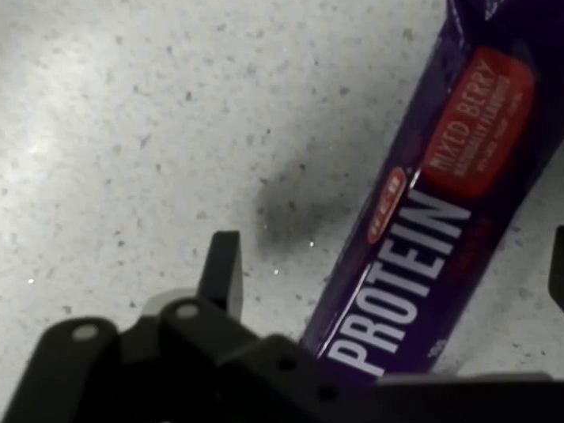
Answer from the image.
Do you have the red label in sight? Yep
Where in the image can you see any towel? Not visible
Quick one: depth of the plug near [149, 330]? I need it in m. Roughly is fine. No plug in this image
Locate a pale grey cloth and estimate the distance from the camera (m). Pale grey cloth not found
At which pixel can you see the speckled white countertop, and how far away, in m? [13, 64], 0.16 m
